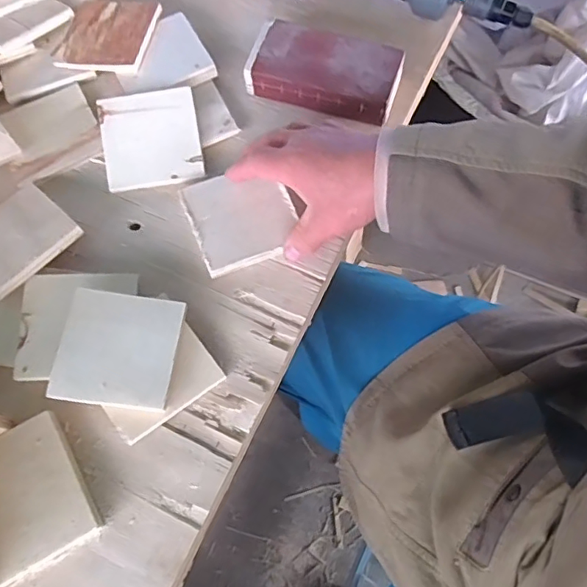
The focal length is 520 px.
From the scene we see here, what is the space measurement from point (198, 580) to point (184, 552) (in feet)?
2.116

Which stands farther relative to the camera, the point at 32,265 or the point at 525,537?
the point at 32,265

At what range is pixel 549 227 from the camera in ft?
1.189

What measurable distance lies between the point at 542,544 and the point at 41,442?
0.377 meters

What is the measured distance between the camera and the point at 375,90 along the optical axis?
20.18 inches

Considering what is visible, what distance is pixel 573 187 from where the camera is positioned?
34.9 cm

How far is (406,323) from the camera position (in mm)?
542

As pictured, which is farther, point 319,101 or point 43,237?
point 319,101

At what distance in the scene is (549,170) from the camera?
1.154 feet

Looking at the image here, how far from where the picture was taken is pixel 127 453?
0.416m

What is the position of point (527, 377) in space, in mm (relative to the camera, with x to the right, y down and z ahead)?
(190, 68, 411)

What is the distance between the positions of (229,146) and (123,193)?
11.3 cm

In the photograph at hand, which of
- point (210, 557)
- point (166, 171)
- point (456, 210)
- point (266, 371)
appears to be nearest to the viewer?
point (456, 210)

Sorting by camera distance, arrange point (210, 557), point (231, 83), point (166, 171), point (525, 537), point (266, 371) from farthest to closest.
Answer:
point (210, 557) → point (231, 83) → point (166, 171) → point (266, 371) → point (525, 537)

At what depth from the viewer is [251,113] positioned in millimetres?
551

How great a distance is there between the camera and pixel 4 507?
39.7 cm

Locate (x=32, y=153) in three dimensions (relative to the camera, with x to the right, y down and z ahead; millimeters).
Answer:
(-257, -137, 534)

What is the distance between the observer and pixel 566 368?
403 millimetres

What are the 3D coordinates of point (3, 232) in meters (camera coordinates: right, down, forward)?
(-0.263, -0.055, 0.487)

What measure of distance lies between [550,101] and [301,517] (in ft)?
3.015

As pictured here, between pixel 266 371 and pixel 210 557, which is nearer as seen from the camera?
pixel 266 371

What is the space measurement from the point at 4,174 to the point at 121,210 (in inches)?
4.85

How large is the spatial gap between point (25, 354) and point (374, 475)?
12.60 inches
